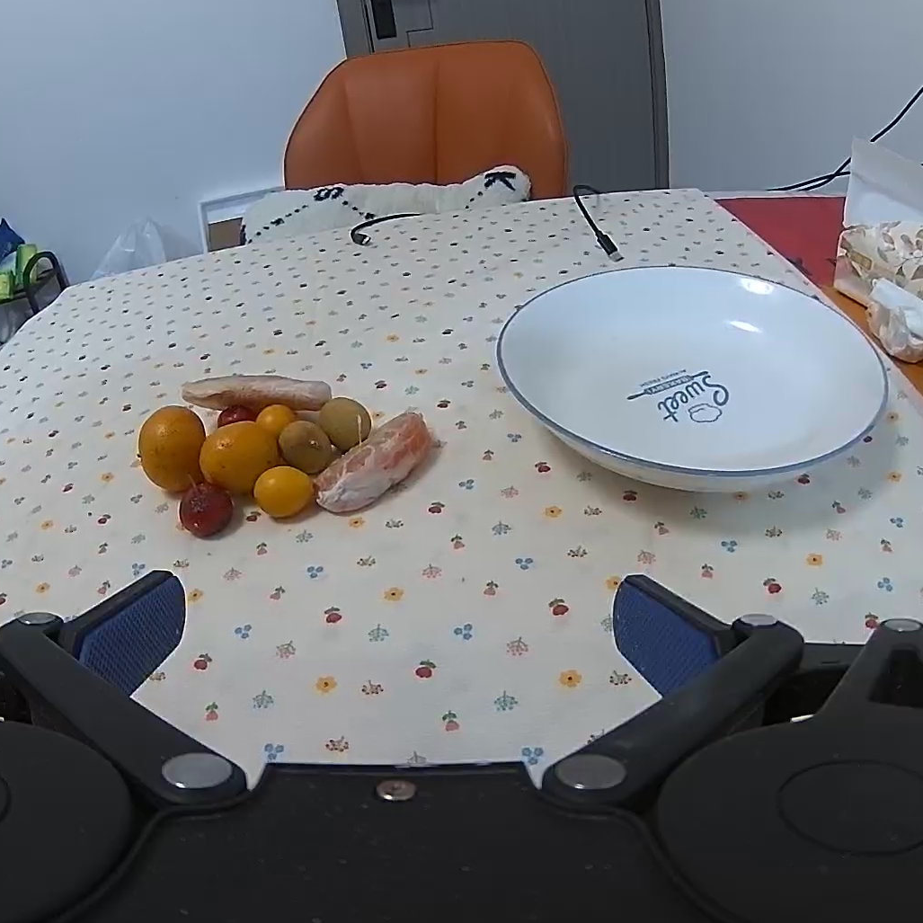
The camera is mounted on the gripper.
On which side should I place a label so it stays clear of the black rack at 34,280, left or right?
=> right
The black rack at 34,280 gets reached by a sideways scan starting at the image centre if the scan goes which way, left or right?
=> left
